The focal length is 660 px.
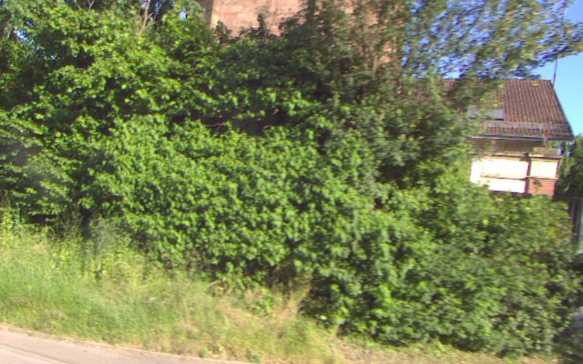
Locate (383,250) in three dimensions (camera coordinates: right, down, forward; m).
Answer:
(1.25, 0.92, 9.43)

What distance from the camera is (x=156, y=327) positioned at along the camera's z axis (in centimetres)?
904

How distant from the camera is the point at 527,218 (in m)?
10.6

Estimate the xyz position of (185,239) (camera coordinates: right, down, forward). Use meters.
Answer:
(-1.79, 0.92, 10.89)

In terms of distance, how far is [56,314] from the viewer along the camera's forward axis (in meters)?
9.02

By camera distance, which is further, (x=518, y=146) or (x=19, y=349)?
(x=518, y=146)

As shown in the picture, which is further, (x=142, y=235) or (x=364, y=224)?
(x=142, y=235)

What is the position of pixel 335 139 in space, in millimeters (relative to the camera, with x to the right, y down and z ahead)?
(637, -615, 10502)

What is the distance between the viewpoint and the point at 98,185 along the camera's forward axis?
11.9 m

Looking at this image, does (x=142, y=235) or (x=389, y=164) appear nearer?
(x=389, y=164)

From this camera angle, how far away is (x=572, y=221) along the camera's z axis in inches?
435

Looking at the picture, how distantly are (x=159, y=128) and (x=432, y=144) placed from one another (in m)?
4.81

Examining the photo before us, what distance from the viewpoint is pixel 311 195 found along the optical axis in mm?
10116

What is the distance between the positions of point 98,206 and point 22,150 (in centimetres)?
301

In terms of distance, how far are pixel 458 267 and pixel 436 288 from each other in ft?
1.30

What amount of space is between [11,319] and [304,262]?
4.44 metres

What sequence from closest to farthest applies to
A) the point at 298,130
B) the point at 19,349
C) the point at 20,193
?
1. the point at 19,349
2. the point at 298,130
3. the point at 20,193

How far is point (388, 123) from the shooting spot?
433 inches

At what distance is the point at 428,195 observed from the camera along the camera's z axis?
10986mm

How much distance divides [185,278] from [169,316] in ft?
2.47

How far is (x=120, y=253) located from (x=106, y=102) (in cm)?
331

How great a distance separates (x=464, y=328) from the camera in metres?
10.0

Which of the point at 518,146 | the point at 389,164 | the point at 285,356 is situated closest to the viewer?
the point at 285,356
